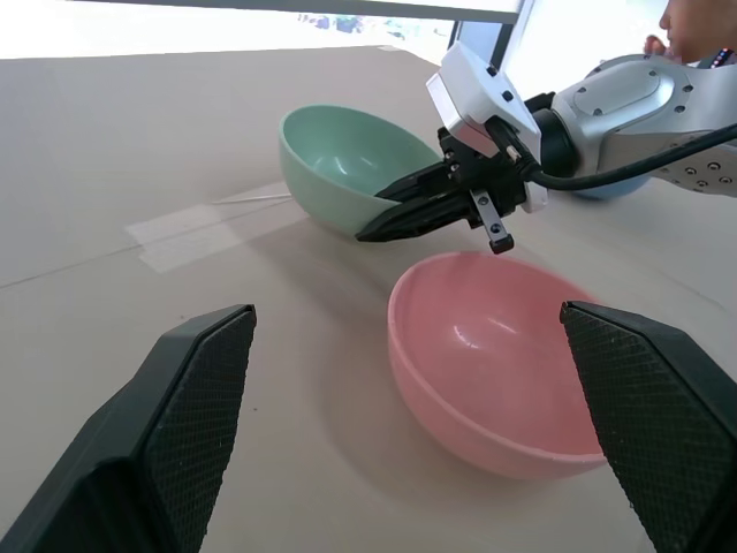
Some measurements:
Query: What distance is the point at (450, 360) from the camera at, in cm? A rough figure will do.
Result: 27
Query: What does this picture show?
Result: A robot arm's black gripper reaches a light green bowl on a pale table, with a pink bowl nearby and another gripper's dark jaws in the foreground.
Query: Say whether the point at (503, 121) sits closer to the lens than the point at (159, 505) does. Write 1 for yes and 0 for no.
Result: 0
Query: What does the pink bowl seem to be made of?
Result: Smooth plastic or glazed ceramic
Query: Answer this for the image: the pink bowl at (484, 358) closer to the camera than the green bowl at (340, 156)? Write 1 for yes and 0 for no.
Result: 1
Query: Find the real distance, not the image one, between the pink bowl at (484, 358) and the point at (434, 333). I need it in cm. A rough figure will do.
Result: 3
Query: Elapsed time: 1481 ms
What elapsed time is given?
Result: 1481 ms
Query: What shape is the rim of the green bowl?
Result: Round
